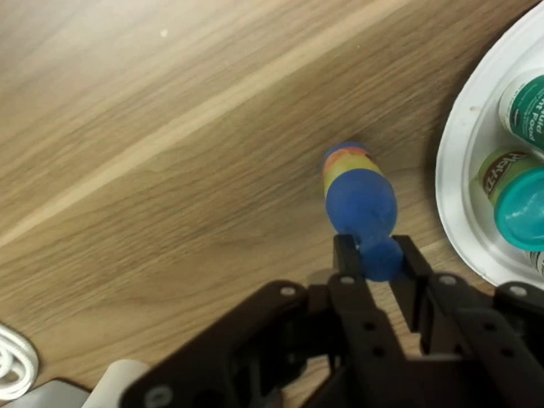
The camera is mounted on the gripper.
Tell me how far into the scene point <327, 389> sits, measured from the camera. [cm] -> 8.7
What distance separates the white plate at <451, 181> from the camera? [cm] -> 25.0
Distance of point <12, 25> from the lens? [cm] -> 24.7
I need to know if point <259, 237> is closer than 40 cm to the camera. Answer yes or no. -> yes
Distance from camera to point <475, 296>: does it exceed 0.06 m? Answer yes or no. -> yes
